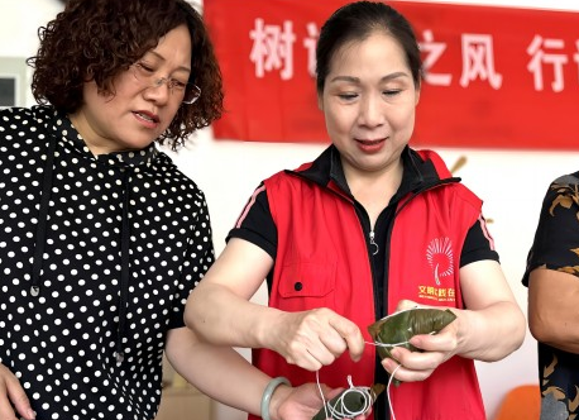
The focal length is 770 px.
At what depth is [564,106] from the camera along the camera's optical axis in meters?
3.52

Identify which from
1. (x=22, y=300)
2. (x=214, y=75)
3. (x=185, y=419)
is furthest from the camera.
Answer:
(x=185, y=419)

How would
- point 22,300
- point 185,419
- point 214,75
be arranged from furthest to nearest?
point 185,419, point 214,75, point 22,300

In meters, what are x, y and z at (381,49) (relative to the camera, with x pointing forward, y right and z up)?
(1.38, 0.16, 0.28)

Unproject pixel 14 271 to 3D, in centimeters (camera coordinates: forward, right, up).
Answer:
(142, -49, -11)

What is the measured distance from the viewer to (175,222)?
1604 mm

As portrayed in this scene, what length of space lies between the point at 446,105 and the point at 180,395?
1710 millimetres

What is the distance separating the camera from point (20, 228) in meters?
1.46

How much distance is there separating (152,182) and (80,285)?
0.92ft

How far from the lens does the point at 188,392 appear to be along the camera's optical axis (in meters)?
3.08

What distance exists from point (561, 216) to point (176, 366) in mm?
859

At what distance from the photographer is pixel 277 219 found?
148cm

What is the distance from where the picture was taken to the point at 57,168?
1530 millimetres

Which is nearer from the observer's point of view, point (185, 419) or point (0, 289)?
point (0, 289)

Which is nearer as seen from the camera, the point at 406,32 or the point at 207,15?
the point at 406,32

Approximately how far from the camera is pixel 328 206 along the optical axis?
58.6 inches

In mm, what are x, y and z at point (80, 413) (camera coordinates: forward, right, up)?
(1384, -374, -364)

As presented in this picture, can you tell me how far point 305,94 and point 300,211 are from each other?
6.39 feet

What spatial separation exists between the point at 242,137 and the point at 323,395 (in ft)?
7.08

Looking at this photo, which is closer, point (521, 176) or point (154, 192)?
point (154, 192)

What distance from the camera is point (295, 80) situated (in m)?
3.35

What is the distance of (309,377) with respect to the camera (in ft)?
4.79

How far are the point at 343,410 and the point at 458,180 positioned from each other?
52 centimetres
